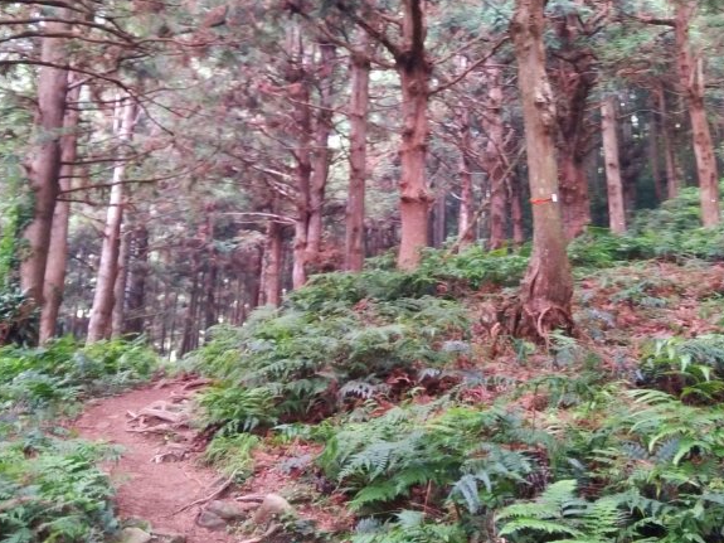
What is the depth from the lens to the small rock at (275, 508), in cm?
495.7
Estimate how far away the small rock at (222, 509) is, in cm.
508.6
